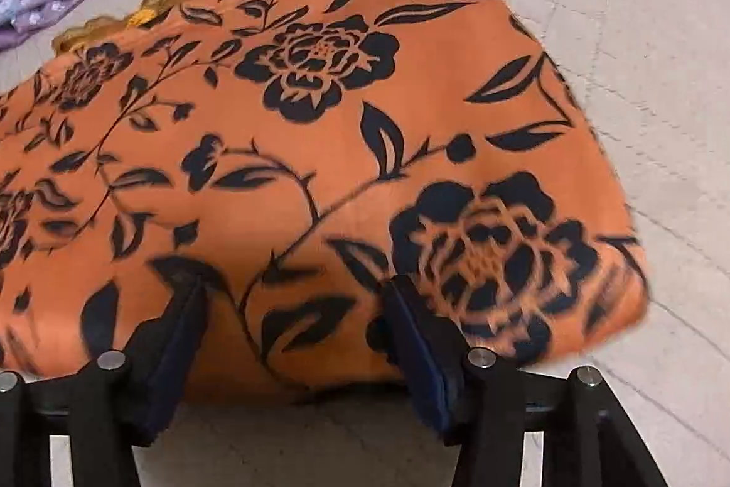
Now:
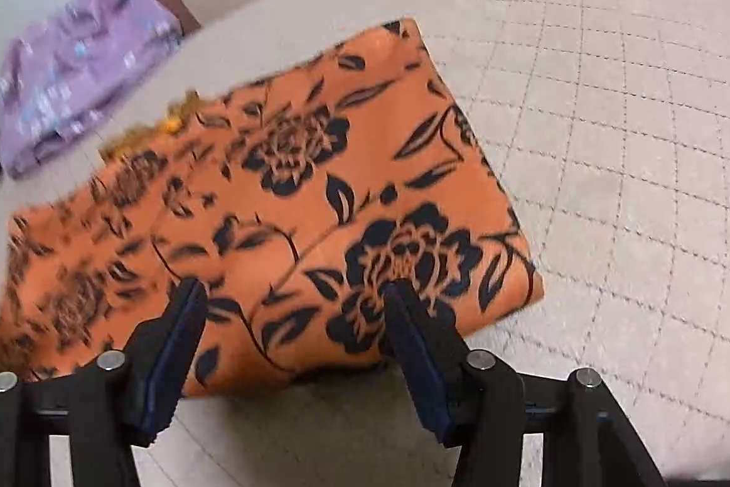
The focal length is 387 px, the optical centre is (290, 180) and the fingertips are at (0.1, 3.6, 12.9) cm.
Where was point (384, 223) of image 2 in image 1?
[453, 189]
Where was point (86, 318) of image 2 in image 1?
out of view
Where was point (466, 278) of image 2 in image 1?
[575, 291]
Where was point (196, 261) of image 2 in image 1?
[154, 193]
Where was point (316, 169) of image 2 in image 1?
[347, 94]
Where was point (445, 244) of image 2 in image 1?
[551, 238]
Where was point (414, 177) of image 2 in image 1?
[501, 132]
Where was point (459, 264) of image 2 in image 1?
[570, 271]
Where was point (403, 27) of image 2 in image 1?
out of view
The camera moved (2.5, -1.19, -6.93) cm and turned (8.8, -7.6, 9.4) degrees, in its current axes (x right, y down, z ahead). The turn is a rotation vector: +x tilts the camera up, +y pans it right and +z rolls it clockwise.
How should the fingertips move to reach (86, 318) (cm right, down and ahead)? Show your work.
In image 1: out of view, so can't triangulate
Depth by eye ≈ 23.3 cm
Right of the camera ≈ -14.4 cm
Down from the camera ≈ 9.8 cm
Offset = (right, down, depth) - fingertips = (-14.4, 9.8, 23.3) - (0.1, 3.6, 12.9) = (-14.5, 6.2, 10.4) cm
Would closing now pinch that exact spot? no
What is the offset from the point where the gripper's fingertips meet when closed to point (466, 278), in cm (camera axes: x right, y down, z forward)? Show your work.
In image 1: (575, 291)
Lens distortion: too large to triangulate
Depth by eye ≈ 13.4 cm
Right of the camera ≈ 6.7 cm
Down from the camera ≈ 3.7 cm
Offset = (right, down, depth) - fingertips = (6.7, 3.7, 13.4) - (0.1, 3.6, 12.9) = (6.6, 0.1, 0.5) cm
Would closing now pinch that exact spot? no
